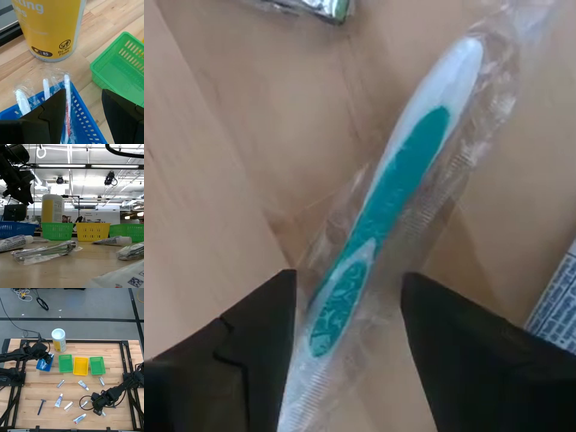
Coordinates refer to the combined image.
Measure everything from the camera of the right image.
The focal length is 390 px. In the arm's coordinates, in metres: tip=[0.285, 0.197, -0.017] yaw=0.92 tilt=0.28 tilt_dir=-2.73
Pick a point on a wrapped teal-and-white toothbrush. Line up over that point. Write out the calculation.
Wrapped teal-and-white toothbrush: pixel (391, 205)
Spot straight below the gripper: (359, 283)
Offset right in the picture: about 0.008 m
Offset up in the picture: about 0.025 m
Picture right, in the arm's axes = (cos(yaw), sin(yaw)) = (cos(0.92), sin(0.92)) = (0.606, 0.796)
Picture up, in the arm's axes = (-sin(yaw), cos(yaw)) = (-0.796, 0.606)
Move = offset right * picture right + offset up * picture up = 0.008 * (0.606, 0.796) + 0.025 * (-0.796, 0.606) = (-0.015, 0.022) m
Target = tip + move = (0.285, 0.197) + (-0.015, 0.022) = (0.270, 0.219) m
Length of the move = sqrt((-0.015)^2 + 0.022^2) = 0.027 m
Lined up already (within 0.02 m)? 0.027 >= 0.02, so no
